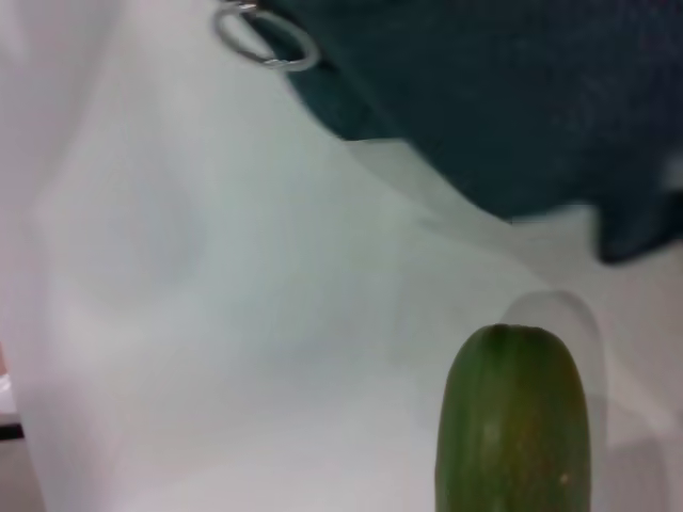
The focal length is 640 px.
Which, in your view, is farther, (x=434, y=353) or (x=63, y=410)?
(x=63, y=410)

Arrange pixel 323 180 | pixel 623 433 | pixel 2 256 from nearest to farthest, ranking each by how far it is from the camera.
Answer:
pixel 623 433
pixel 323 180
pixel 2 256

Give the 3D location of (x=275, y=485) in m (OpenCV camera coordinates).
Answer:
(-0.029, 0.091, 0.259)

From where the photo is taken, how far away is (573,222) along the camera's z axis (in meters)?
0.216

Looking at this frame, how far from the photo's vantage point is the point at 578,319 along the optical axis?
0.704ft

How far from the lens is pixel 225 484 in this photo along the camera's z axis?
0.882 feet

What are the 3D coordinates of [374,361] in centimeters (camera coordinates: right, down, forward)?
(1.0, 3.9, 24.5)

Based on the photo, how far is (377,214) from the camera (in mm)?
248

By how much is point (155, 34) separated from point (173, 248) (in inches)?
3.80

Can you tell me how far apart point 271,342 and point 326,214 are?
0.057m

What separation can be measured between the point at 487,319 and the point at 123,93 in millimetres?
192

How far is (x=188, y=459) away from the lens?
0.277 m

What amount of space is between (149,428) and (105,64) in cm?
16.6

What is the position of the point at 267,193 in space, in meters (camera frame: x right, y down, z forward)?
(-0.034, -0.027, 0.267)

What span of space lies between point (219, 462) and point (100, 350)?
78mm

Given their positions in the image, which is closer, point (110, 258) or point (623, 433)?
point (623, 433)

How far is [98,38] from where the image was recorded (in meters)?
0.302

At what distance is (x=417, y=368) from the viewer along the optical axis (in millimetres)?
236

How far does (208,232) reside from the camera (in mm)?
277

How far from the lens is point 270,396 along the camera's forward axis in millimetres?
262

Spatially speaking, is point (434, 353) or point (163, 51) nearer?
point (434, 353)

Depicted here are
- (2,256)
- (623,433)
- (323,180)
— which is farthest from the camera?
(2,256)

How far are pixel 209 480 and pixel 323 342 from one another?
0.079 metres
